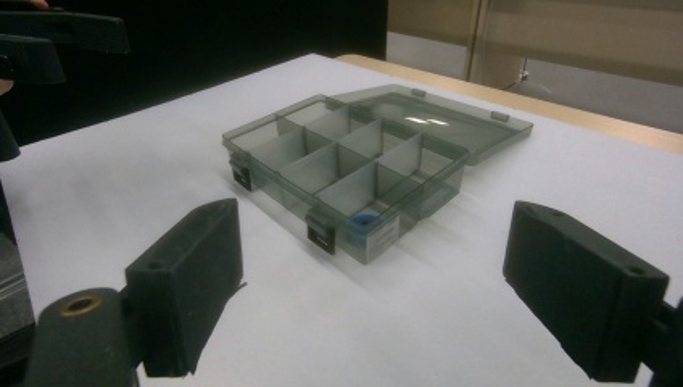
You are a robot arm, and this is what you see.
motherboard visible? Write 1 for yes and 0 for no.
0
Give a pixel on the box, and its distance along the optical axis in meters. Not visible? Then just say missing.
322,165, 0.318 metres
Quick one: depth of the spot at pixel 614,113, in meters?
1.759
Depth reading at the spot at pixel 505,70, in meters?
2.043
